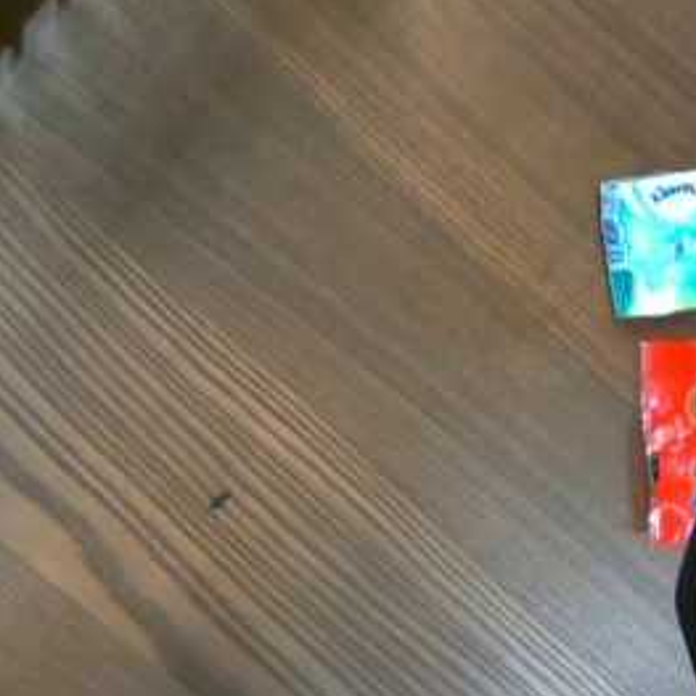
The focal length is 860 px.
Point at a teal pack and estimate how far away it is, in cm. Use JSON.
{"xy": [660, 205], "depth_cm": 43.8}
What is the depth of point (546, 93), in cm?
46.0
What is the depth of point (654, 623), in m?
0.47
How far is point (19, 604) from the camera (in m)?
0.43
